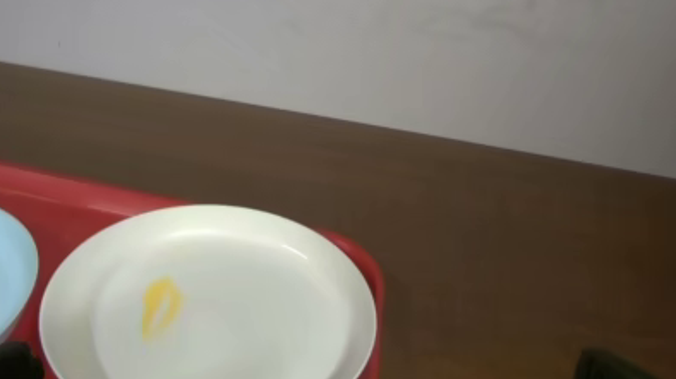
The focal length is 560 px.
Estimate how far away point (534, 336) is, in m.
0.364
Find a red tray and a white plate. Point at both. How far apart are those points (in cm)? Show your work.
Red tray: at (64, 206), depth: about 41.3 cm
White plate: at (241, 366), depth: about 30.5 cm
Difference across the image: about 16.4 cm
Depth difference = 41.3 - 30.5 = 10.8 cm
Straight-line distance = sqrt(difference across the image^2 + depth difference^2) = sqrt(16.4^2 + 10.8^2) = 19.6 cm
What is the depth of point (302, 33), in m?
0.591
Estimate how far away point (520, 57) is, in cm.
57.2
